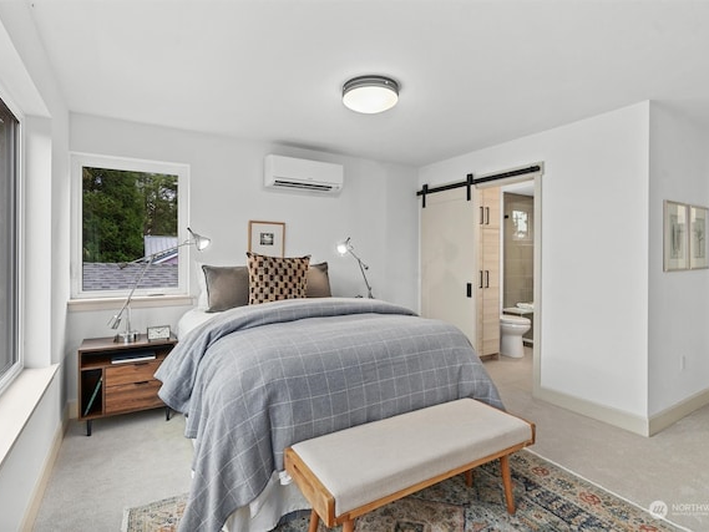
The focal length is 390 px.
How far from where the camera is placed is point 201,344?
2.06 metres

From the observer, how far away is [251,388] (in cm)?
164

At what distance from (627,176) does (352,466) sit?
277cm

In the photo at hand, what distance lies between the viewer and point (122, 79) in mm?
2417

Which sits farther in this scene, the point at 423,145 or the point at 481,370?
the point at 423,145

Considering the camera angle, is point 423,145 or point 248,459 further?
point 423,145

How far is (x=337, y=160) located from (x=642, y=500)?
3.54 meters

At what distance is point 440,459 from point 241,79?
7.69ft

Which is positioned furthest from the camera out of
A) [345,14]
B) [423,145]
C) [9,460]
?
[423,145]

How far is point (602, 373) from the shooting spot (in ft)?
9.86

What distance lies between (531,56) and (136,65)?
2.23 m

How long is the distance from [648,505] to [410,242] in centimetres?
320

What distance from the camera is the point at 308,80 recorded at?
2.43m

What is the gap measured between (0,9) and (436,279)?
4.02 meters

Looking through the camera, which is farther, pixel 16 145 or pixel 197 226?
pixel 197 226

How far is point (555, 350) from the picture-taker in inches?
131

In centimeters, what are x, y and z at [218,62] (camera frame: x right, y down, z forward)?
(-77, -115, 221)

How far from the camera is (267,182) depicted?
12.1ft

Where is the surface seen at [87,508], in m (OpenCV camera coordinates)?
(-1.27, 1.16, 1.83)

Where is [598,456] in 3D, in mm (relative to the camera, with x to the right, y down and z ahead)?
(1480, 1158, 2439)

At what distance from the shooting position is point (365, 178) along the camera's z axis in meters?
4.36

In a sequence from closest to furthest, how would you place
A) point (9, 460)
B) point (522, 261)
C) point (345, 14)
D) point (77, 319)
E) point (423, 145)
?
point (9, 460) < point (345, 14) < point (77, 319) < point (423, 145) < point (522, 261)

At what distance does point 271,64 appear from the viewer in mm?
2237
